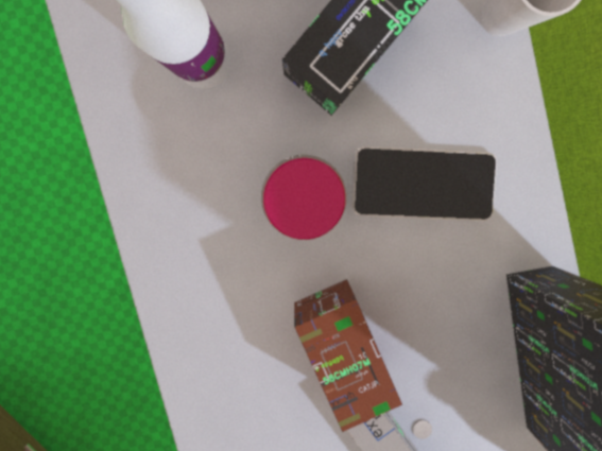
Work out how far the surface at x=334, y=327 is from the camera's viewpoint. The depth is 41.2 cm.
Depth comparison between the jar near x=304, y=196 and the bottle near x=156, y=7: which is farther? The farther one is the jar.
What's the spatial distance between the surface at x=203, y=305 and the jar near x=304, y=196? roughly 19.5 cm
The surface at x=337, y=75 vs the surface at x=557, y=139: is the first one nearer the camera? Reply YES or NO. YES
